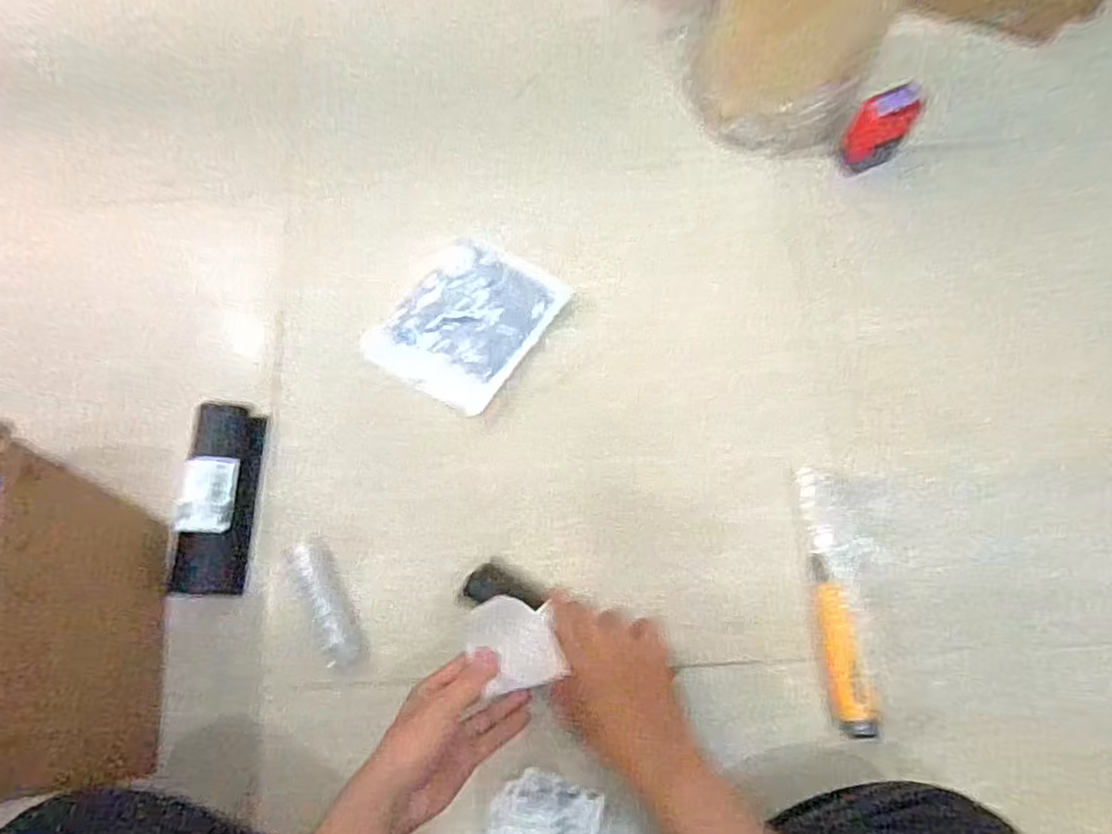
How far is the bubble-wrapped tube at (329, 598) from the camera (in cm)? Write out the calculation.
Edge pixels: (303, 542), (352, 667)
True size ≈ 13.2 cm
Apparent size = √((352 - 303)² + (667 - 542)²) = 134 px
Focal length ≈ 680 px
Depth = focal length × true size / apparent size = 680 × 13.2 / 134 = 67.0 cm
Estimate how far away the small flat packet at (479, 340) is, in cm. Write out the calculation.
Edge pixels: (517, 259), (416, 389)
True size ≈ 18.2 cm
Apparent size = √((517 - 416)² + (389 - 259)²) = 165 px
Depth = focal length × true size / apparent size = 680 × 18.2 / 165 = 75.0 cm
